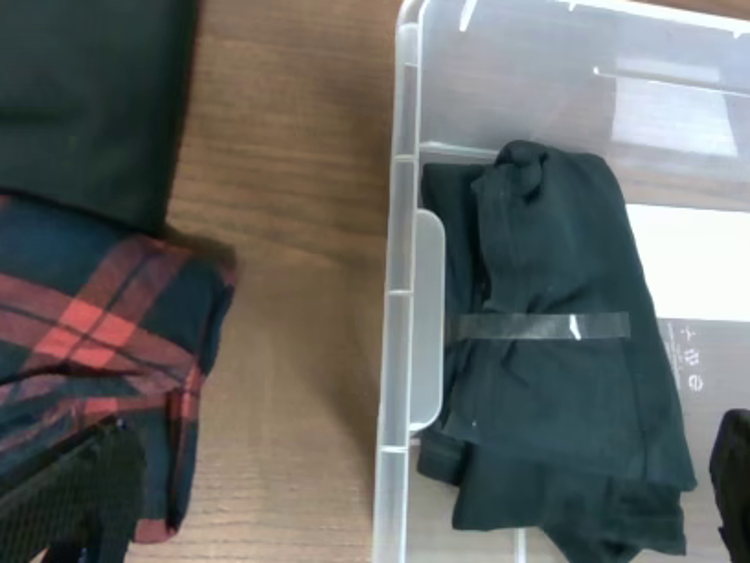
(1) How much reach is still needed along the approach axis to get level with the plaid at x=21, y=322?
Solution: Looks like 140 millimeters.
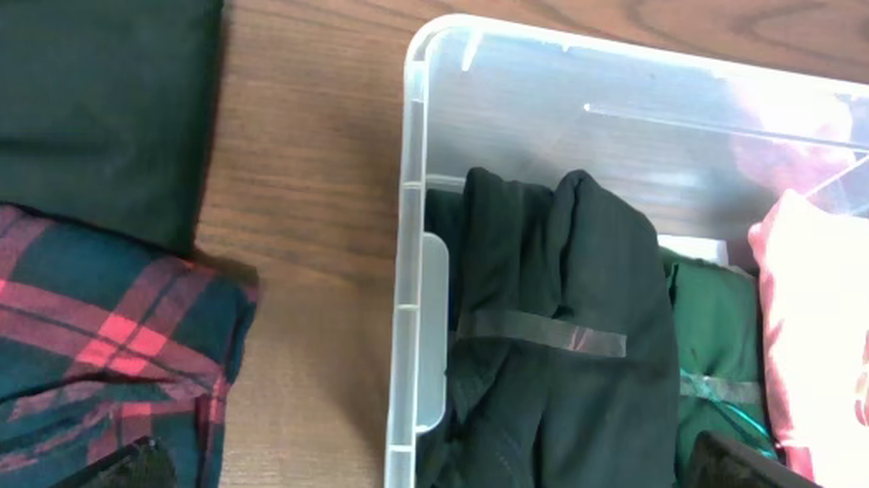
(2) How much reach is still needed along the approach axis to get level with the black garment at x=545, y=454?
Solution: Looks like 104 millimeters.
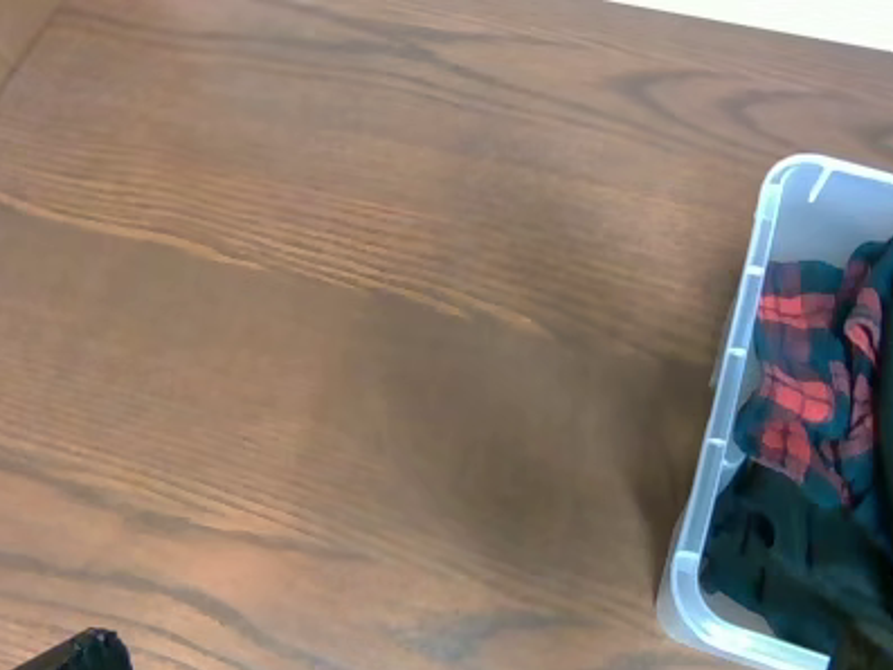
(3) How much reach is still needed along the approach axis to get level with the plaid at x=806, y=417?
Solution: Looks like 240 millimeters.
